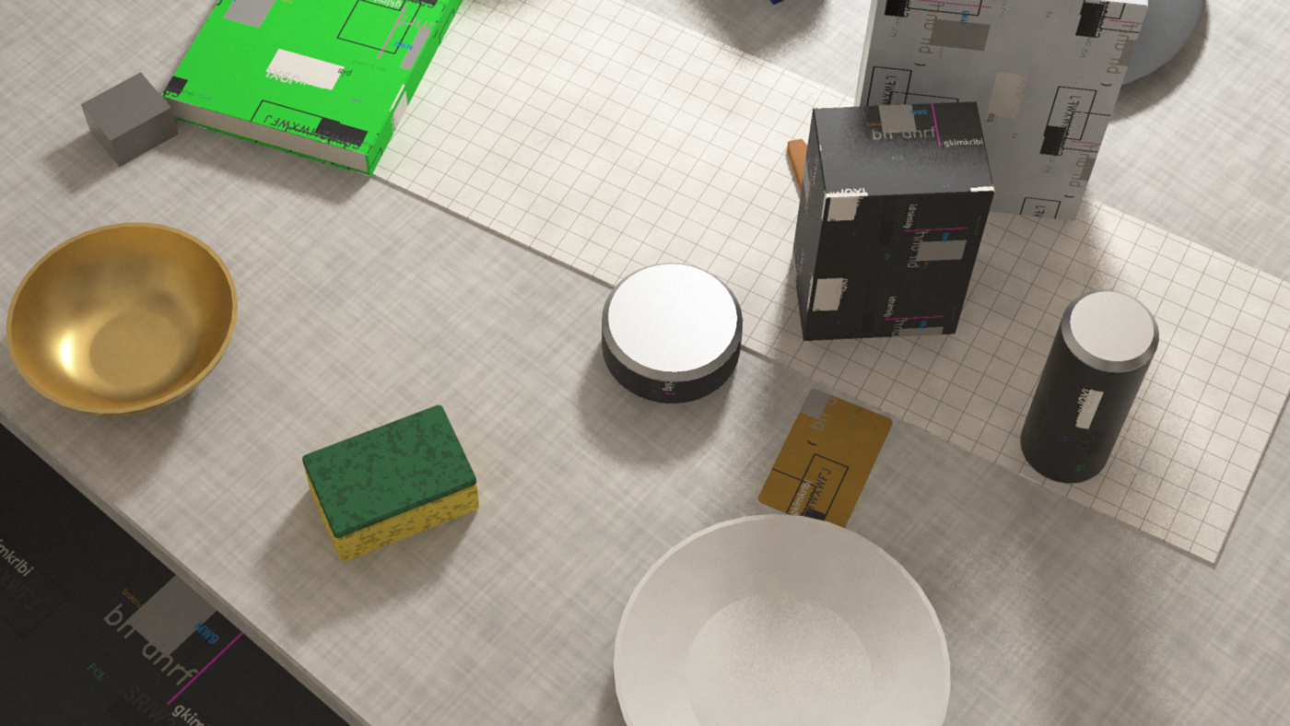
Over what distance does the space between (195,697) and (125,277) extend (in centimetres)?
71.6

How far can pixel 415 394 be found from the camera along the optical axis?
1.204m

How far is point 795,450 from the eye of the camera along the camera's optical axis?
118.7 cm

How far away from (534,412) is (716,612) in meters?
0.170

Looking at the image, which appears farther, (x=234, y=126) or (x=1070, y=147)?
(x=234, y=126)

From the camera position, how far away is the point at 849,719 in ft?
3.589

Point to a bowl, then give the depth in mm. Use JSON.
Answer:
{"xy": [122, 319], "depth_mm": 1224}

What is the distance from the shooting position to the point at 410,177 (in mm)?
1288

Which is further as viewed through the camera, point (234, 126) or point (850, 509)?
point (234, 126)

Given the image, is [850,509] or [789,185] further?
[789,185]

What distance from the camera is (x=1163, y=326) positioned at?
1.237 meters

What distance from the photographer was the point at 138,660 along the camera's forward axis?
185.7 cm

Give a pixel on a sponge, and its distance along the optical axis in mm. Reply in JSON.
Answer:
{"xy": [392, 482], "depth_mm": 1130}

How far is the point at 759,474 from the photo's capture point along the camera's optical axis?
1179 mm

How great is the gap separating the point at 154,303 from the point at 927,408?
0.479 metres

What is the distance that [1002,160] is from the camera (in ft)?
4.054

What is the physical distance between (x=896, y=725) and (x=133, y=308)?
1.734 feet

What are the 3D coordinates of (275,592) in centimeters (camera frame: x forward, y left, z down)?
(113.2, 21.1, 13.1)

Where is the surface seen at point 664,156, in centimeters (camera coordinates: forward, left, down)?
(130.0, -1.3, -13.5)
